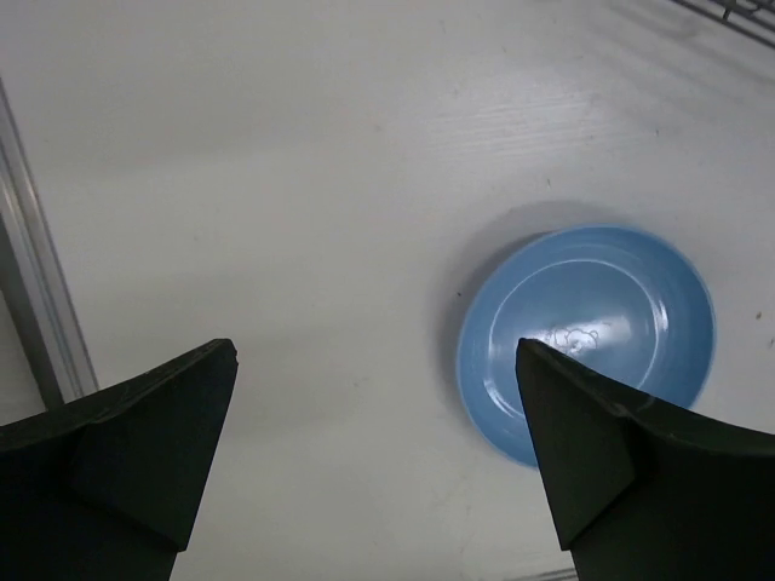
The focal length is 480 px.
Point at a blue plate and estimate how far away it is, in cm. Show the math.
Position in the image: (609, 295)
Endpoints: (458, 381), (704, 287)
Apparent size = sqrt((704 - 458)**2 + (381 - 287)**2) = 263 px
Physical size ~ 19.4 cm
Depth = focal length * physical size / apparent size = 480 * 19.4 / 263 = 35.4 cm
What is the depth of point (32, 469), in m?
0.069
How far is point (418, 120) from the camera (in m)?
0.335
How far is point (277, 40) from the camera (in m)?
0.320
